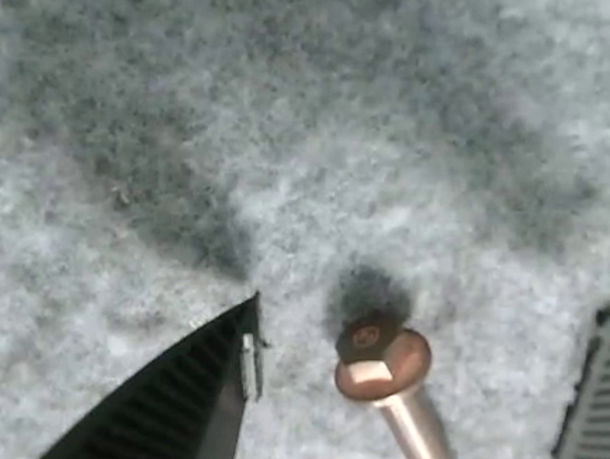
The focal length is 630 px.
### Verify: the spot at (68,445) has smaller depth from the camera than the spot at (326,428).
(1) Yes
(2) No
1

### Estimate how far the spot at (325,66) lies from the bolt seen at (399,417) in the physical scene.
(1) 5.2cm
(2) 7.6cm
2

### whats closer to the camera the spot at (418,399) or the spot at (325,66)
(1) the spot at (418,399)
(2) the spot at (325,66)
2

